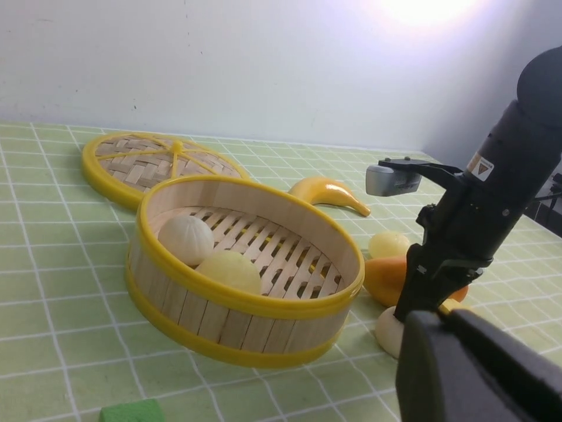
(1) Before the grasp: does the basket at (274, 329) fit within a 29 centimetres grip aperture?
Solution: yes
